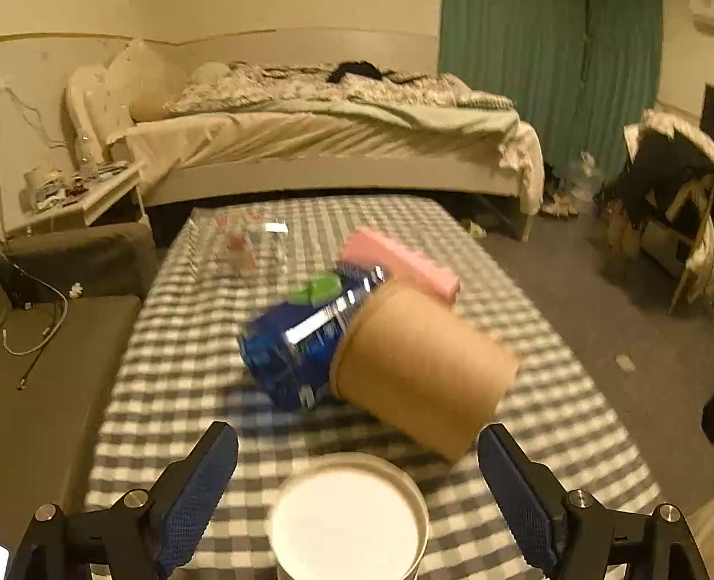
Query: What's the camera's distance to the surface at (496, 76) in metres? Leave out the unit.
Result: 2.59
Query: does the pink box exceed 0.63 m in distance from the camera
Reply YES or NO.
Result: NO
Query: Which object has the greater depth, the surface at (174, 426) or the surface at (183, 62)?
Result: surface at (183, 62)
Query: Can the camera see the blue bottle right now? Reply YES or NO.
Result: YES
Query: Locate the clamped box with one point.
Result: Clamped box not visible
